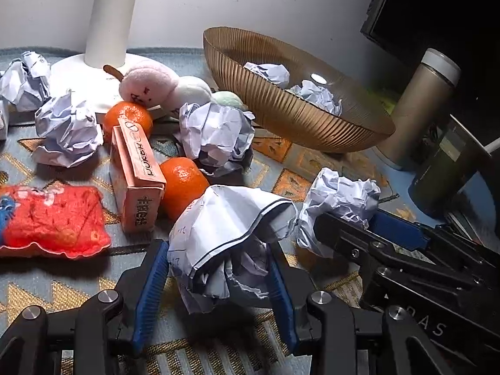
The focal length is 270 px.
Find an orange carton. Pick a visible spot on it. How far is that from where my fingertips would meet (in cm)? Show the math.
Where the fingertips would meet: pixel (212, 246), depth: about 13.1 cm
Orange carton: pixel (137, 178), depth: about 12.8 cm
Ahead = object depth - fingertip depth = 12.8 - 13.1 = -0.3 cm
Right of the fingertips: about -3.7 cm
Down from the fingertips: about -3.4 cm
Distance = sqrt(ahead^2 + right^2 + down^2) = sqrt((-0.3)^2 + (-3.7)^2 + (-3.4)^2) = 5.0 cm
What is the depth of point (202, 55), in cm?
38.4
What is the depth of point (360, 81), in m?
0.549
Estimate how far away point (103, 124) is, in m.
0.194
